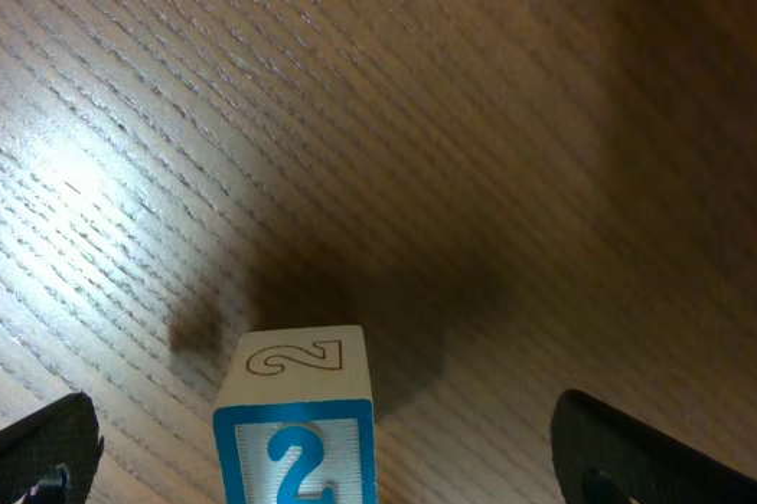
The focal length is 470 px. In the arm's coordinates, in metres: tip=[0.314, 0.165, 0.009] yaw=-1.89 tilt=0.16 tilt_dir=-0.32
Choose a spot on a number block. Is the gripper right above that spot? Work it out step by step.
Number block: at (291, 409)
Where the gripper would land: (317, 428)
Offset right in the picture ≈ -0.004 m
Offset up in the picture ≈ 0.010 m
Picture right, in the arm's axes = (cos(yaw), sin(yaw)) = (cos(-1.89), sin(-1.89)) = (-0.314, -0.949)
Picture up, in the arm's axes = (-sin(yaw), cos(yaw)) = (0.949, -0.314)
Move = offset right × picture right + offset up × picture up = -0.004 × (-0.314, -0.949) + 0.010 × (0.949, -0.314) = (0.011, 0.001) m
New position = tip + move = (0.314, 0.165) + (0.011, 0.001) = (0.325, 0.166) m
Length of the move = √(0.011² + 0.001²) = 0.011 m
Lined up (within 0.02 m)? 0.011 < 0.02, so yes
